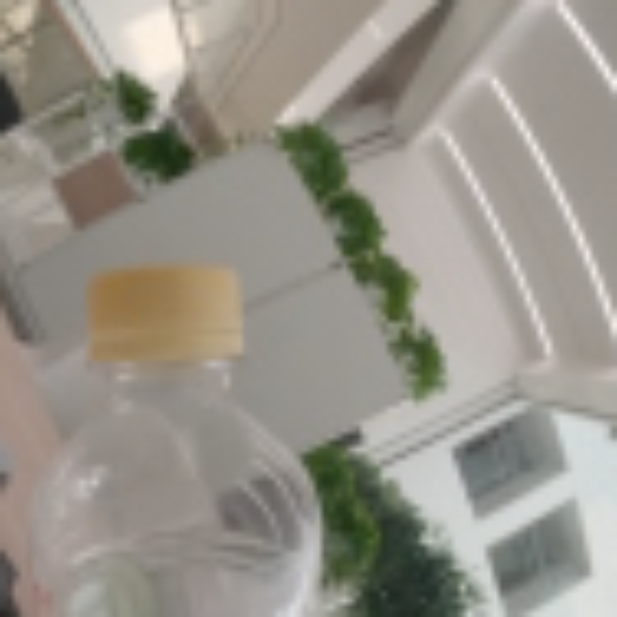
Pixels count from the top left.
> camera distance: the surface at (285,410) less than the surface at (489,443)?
yes
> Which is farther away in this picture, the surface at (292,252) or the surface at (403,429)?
the surface at (403,429)
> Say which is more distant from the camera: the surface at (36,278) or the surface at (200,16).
the surface at (200,16)
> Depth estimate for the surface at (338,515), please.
~3.04 m
